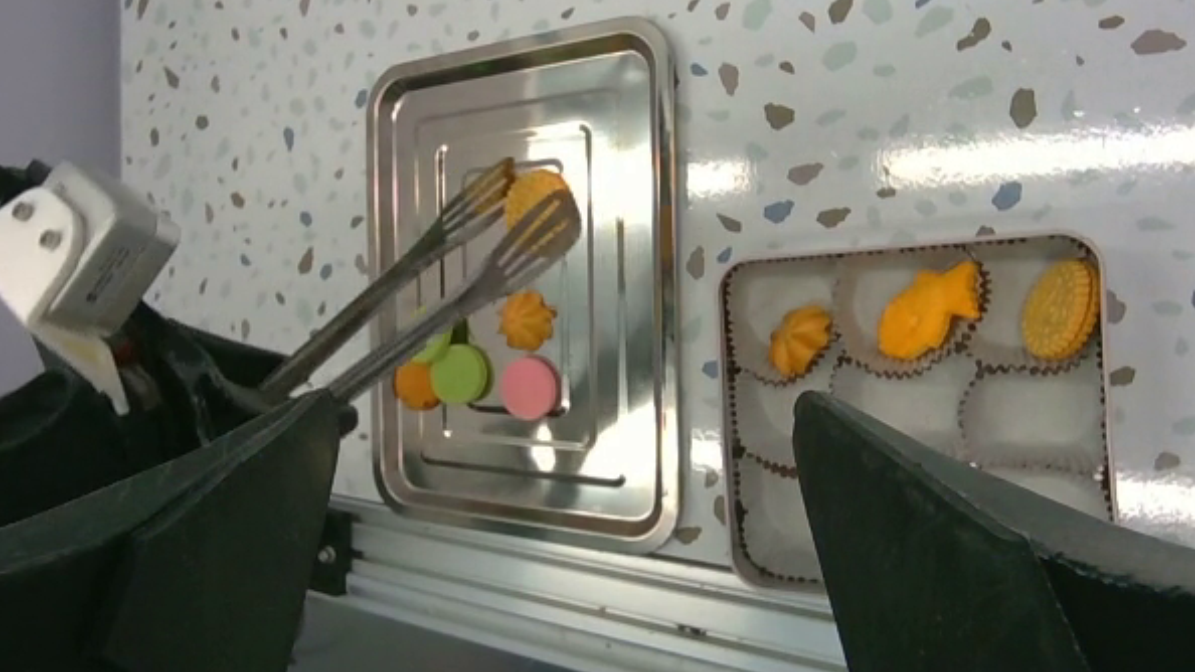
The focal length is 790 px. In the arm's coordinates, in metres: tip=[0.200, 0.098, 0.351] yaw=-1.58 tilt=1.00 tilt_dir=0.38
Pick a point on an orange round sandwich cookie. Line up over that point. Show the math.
Orange round sandwich cookie: pixel (1063, 302)
Where the gripper would land: (874, 354)
Error right in the image ≈ 0.088 m
Error up in the image ≈ 0.026 m
Image right, in the arm's axes = (cos(yaw), sin(yaw)) = (cos(-1.58), sin(-1.58)) = (-0.009, -1.000)
Image up, in the arm's axes = (-sin(yaw), cos(yaw)) = (1.000, -0.009)
Move = error right · image right + error up · image up = 0.088 · (-0.009, -1.000) + 0.026 · (1.000, -0.009) = (0.025, -0.088) m
Target = tip + move = (0.200, 0.098) + (0.025, -0.088) = (0.225, 0.010) m
Distance to move = √(0.025² + (-0.088)²) = 0.091 m
Lined up already (within 0.02 m)? 0.091 ≥ 0.02, so no
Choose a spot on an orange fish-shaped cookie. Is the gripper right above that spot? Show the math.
Orange fish-shaped cookie: pixel (914, 326)
Where the gripper would land: (874, 354)
Error right in the image ≈ 0.022 m
Error up in the image ≈ 0.014 m
Image right, in the arm's axes = (cos(yaw), sin(yaw)) = (cos(-1.58), sin(-1.58)) = (-0.009, -1.000)
Image up, in the arm's axes = (-sin(yaw), cos(yaw)) = (1.000, -0.009)
Move = error right · image right + error up · image up = 0.022 · (-0.009, -1.000) + 0.014 · (1.000, -0.009) = (0.014, -0.022) m
Target = tip + move = (0.200, 0.098) + (0.014, -0.022) = (0.214, 0.076) m
Distance to move = √(0.014² + (-0.022)²) = 0.026 m
Lined up (within 0.02 m)? 0.026 ≥ 0.02, so no
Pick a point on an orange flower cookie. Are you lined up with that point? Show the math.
Orange flower cookie: pixel (799, 341)
Where the gripper would land: (874, 354)
Error right in the image ≈ -0.036 m
Error up in the image ≈ 0.007 m
Image right, in the arm's axes = (cos(yaw), sin(yaw)) = (cos(-1.58), sin(-1.58)) = (-0.009, -1.000)
Image up, in the arm's axes = (-sin(yaw), cos(yaw)) = (1.000, -0.009)
Move = error right · image right + error up · image up = -0.036 · (-0.009, -1.000) + 0.007 · (1.000, -0.009) = (0.007, 0.036) m
Target = tip + move = (0.200, 0.098) + (0.007, 0.036) = (0.207, 0.134) m
Distance to move = √(0.007² + 0.036²) = 0.037 m
Lined up (within 0.02 m)? 0.037 ≥ 0.02, so no
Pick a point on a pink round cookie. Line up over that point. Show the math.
Pink round cookie: pixel (530, 381)
Where the gripper would land: (874, 354)
Error right in the image ≈ -0.230 m
Error up in the image ≈ -0.023 m
Image right, in the arm's axes = (cos(yaw), sin(yaw)) = (cos(-1.58), sin(-1.58)) = (-0.009, -1.000)
Image up, in the arm's axes = (-sin(yaw), cos(yaw)) = (1.000, -0.009)
Move = error right · image right + error up · image up = -0.230 · (-0.009, -1.000) + (-0.023) · (1.000, -0.009) = (-0.021, 0.230) m
Target = tip + move = (0.200, 0.098) + (-0.021, 0.230) = (0.179, 0.328) m
Distance to move = √((-0.021)² + 0.230²) = 0.231 m
Lined up already (within 0.02 m)? 0.231 ≥ 0.02, so no
